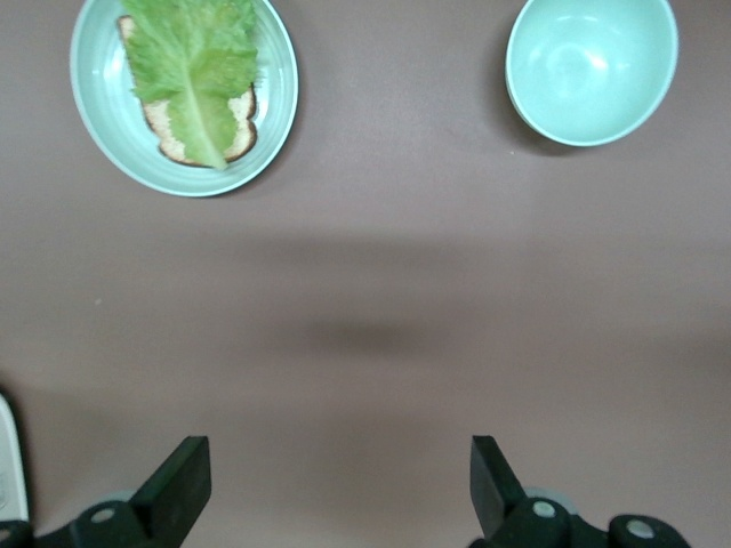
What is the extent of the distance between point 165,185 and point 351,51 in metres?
0.212

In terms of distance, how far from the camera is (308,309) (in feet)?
1.491

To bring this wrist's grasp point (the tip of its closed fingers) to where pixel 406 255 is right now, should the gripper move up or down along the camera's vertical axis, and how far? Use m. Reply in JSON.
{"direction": "up", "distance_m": 0.086}

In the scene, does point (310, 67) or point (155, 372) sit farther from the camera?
point (155, 372)

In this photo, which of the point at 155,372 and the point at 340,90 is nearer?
the point at 340,90

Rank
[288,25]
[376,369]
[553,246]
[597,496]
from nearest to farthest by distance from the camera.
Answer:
[288,25] → [553,246] → [376,369] → [597,496]

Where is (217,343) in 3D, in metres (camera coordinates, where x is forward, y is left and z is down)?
(0.465, 0.159, 0.067)

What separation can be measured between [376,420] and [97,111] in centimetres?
40.7

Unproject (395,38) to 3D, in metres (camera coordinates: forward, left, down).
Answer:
(0.399, -0.024, -0.218)

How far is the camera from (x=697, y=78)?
402 millimetres

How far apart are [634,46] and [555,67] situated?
6.4 centimetres

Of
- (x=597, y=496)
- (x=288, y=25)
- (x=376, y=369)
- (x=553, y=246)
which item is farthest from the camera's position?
(x=597, y=496)

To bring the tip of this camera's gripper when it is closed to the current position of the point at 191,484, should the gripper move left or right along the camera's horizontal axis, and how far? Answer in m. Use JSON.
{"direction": "left", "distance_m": 0.045}

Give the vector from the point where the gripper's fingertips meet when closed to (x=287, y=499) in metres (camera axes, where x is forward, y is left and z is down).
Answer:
(0.342, 0.084, 0.191)

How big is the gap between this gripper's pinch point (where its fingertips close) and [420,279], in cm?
29.5

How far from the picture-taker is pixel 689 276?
0.442m

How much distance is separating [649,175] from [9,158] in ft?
2.031

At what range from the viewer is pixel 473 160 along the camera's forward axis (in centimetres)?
42.1

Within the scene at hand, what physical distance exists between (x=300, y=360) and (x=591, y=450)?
1.097ft

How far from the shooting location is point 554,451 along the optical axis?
486 mm

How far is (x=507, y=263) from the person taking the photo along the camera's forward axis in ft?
1.448

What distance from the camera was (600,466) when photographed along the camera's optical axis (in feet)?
1.606

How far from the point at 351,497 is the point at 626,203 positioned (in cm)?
42.8

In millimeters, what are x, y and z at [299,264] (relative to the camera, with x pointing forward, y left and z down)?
(444, 69, -15)

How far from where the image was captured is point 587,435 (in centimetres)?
48.1

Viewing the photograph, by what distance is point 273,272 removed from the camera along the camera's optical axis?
1.466ft

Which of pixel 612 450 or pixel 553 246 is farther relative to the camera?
pixel 612 450
